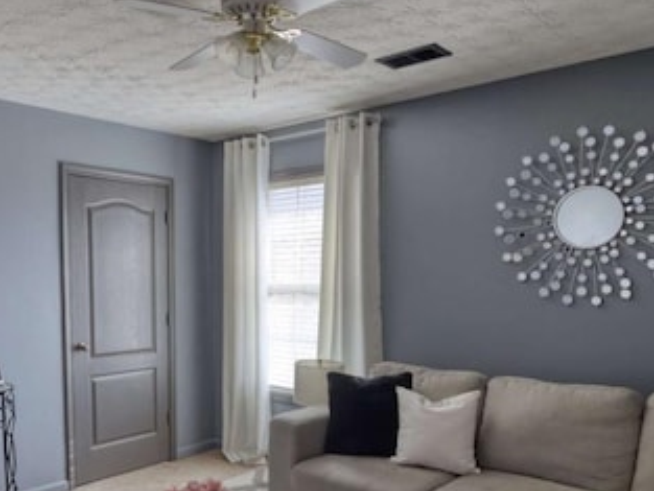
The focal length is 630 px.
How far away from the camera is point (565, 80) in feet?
12.1

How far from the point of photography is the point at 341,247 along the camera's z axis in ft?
14.0

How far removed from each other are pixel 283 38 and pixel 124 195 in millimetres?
2403

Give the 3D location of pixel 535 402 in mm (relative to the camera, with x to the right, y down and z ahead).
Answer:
(995, 777, 3223)

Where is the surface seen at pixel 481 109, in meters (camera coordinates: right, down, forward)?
(0.85, -0.76, 3.96)

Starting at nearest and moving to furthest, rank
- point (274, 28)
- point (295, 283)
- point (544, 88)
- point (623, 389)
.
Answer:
point (274, 28) < point (623, 389) < point (544, 88) < point (295, 283)

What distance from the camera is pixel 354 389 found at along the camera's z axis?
11.2 feet

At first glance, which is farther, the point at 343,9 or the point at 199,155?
the point at 199,155

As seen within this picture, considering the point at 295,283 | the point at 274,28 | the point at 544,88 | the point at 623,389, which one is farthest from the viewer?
the point at 295,283

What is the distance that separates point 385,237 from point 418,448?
1518 mm

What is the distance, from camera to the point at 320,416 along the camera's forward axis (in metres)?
3.44

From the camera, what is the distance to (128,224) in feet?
14.5

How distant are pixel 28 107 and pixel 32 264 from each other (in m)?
0.97

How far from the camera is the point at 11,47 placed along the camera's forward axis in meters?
2.83

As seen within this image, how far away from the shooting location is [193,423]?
487 centimetres

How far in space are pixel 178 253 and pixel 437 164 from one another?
2008 millimetres

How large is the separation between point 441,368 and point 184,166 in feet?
8.02

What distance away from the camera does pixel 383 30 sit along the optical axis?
2.98 metres

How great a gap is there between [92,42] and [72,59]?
0.88ft

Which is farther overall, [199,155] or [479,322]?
[199,155]

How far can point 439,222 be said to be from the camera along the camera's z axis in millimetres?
4063

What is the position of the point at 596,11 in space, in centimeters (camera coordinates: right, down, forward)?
(107, -94, 296)
